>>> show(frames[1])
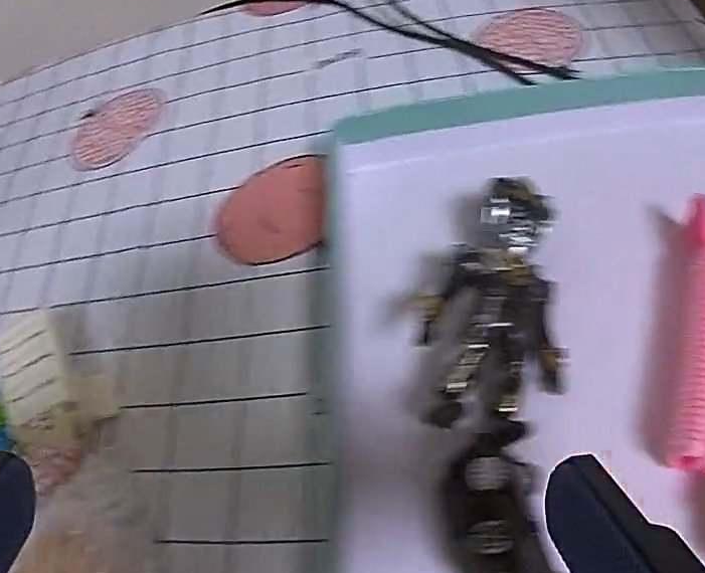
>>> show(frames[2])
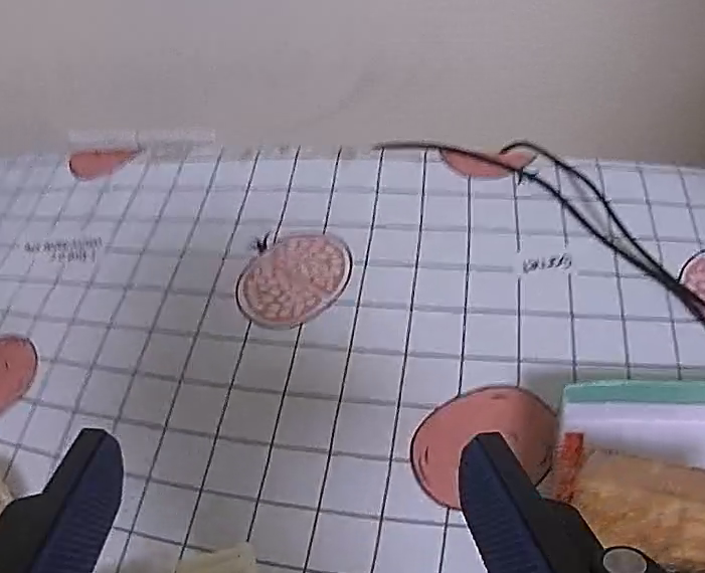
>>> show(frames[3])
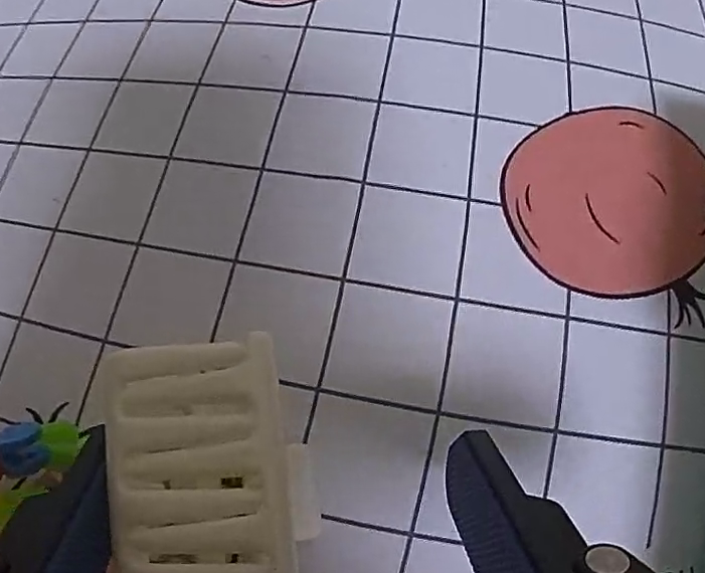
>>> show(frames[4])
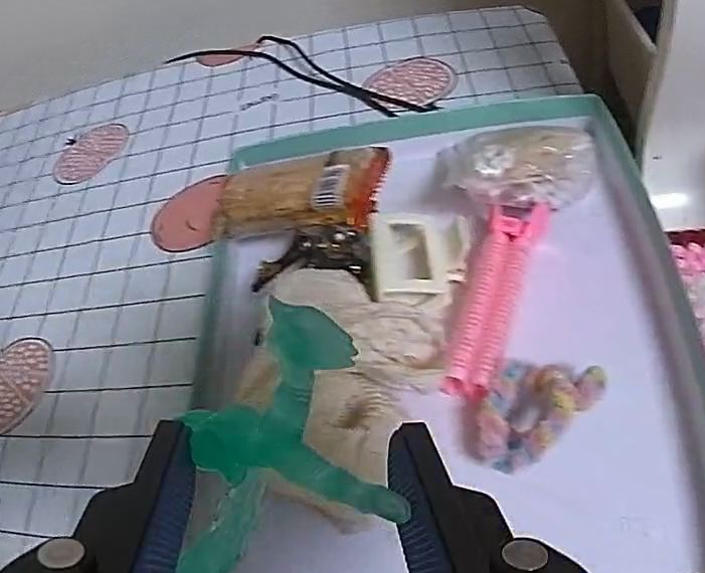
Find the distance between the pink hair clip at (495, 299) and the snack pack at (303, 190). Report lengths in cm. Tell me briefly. About 10.6 centimeters, straight-line.
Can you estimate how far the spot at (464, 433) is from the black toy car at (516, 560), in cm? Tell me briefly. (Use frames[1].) Roughly 6.2 centimeters in a straight line.
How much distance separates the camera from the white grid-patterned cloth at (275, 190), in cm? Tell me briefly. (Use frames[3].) Maybe 17.2 centimeters.
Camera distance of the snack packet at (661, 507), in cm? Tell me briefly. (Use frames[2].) About 19.9 centimeters.
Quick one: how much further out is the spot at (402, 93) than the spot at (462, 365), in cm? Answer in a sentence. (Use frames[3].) It's 3.3 centimeters farther away.
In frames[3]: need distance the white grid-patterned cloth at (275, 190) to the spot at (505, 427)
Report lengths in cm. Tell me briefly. About 8.9 centimeters, straight-line.
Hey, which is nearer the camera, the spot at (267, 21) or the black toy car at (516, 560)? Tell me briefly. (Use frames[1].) Closer: the black toy car at (516, 560)
